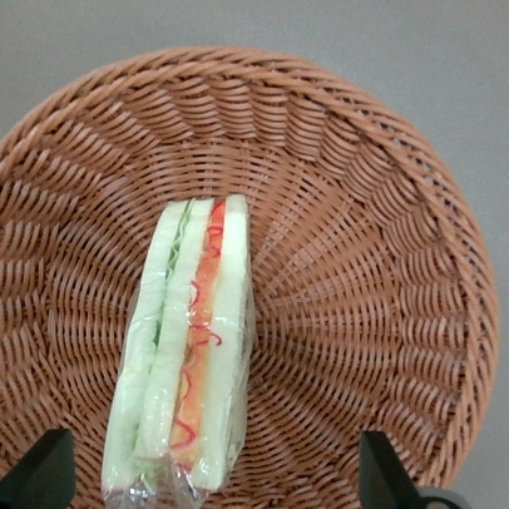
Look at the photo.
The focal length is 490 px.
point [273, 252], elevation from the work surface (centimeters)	2
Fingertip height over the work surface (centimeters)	14
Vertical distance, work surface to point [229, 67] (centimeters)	6
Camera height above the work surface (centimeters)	30
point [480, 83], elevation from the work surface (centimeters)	0
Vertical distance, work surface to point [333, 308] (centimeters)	2
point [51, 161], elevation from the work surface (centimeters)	4
